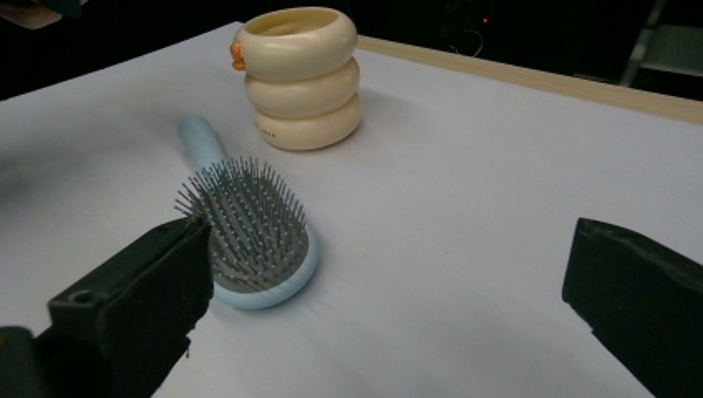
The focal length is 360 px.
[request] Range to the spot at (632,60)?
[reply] Roughly 129.1 centimeters.
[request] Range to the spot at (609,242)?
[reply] Roughly 7.4 centimeters.
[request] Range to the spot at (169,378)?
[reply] Roughly 18.1 centimeters.
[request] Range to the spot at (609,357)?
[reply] Roughly 17.0 centimeters.
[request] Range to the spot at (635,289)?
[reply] Roughly 7.0 centimeters.
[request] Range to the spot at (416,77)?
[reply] Roughly 42.1 centimeters.
